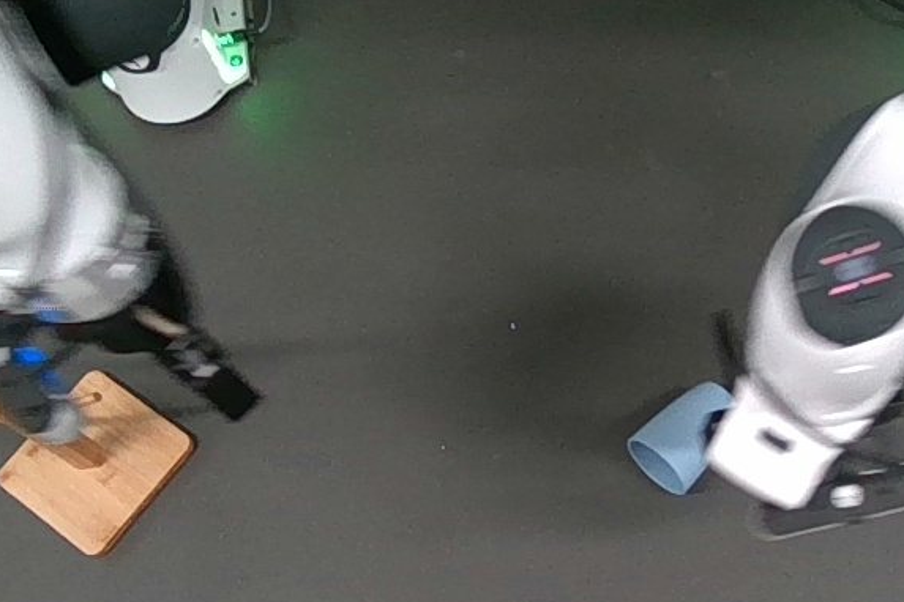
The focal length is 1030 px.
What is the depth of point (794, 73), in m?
1.253
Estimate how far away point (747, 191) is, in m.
1.200
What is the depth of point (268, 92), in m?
1.275
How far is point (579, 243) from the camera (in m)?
1.187
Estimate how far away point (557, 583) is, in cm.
105.2
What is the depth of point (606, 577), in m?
1.051
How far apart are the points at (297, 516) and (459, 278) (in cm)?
32.2
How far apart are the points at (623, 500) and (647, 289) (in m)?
0.250
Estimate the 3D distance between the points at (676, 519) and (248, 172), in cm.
65.9
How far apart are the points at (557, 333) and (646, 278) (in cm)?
12.1
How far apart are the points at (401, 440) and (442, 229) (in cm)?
26.1
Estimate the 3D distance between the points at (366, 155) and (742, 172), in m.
0.450
